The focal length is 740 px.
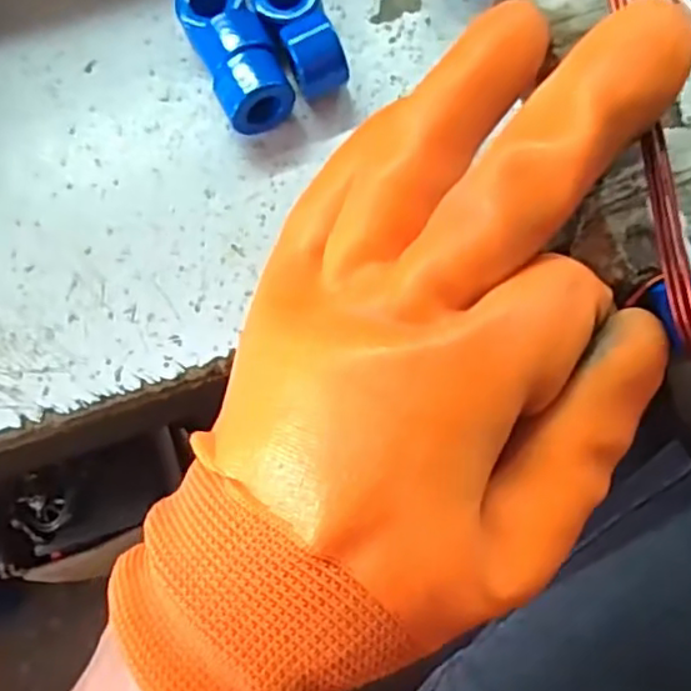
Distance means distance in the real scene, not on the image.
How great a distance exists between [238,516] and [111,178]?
0.177 m

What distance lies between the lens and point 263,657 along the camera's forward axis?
176mm

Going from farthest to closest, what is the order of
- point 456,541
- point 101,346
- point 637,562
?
point 637,562, point 101,346, point 456,541

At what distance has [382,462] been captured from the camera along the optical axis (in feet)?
0.529

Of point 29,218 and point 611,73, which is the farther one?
point 29,218

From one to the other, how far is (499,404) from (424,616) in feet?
0.175

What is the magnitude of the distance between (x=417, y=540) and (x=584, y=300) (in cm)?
6.8

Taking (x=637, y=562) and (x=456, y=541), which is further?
(x=637, y=562)

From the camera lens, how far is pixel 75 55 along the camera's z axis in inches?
12.48

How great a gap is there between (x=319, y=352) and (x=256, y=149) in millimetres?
149

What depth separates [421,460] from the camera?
0.161 m

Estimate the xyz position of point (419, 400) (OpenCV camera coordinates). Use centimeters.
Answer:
(1.6, 1.2, 16.2)

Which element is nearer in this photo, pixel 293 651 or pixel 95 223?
pixel 293 651

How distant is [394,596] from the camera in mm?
170

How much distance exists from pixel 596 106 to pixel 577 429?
2.93 inches

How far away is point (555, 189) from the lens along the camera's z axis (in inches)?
6.83

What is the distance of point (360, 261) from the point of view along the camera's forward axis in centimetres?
19.1

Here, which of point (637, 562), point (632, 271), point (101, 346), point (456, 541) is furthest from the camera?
point (637, 562)

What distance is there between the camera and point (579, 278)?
0.579ft

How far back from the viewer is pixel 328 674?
177 mm

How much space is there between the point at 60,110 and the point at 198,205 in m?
0.074

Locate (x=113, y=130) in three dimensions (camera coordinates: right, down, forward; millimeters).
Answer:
(-94, -87, 306)

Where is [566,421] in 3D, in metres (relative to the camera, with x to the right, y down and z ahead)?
(0.053, 0.018, 0.176)
